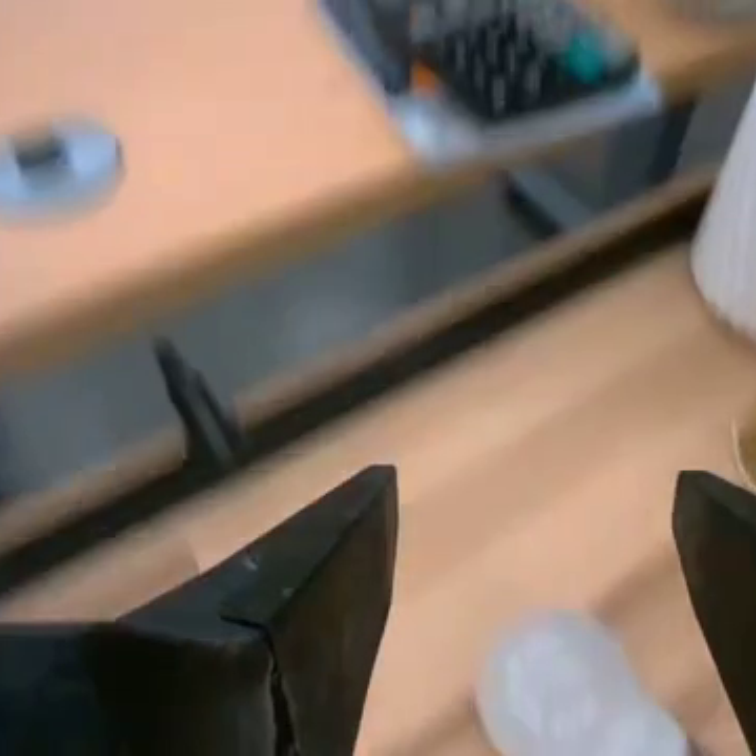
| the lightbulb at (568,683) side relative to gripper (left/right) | Right |
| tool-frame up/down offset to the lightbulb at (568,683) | Down: 4.6 in |
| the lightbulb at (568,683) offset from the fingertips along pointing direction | 3.3 in |
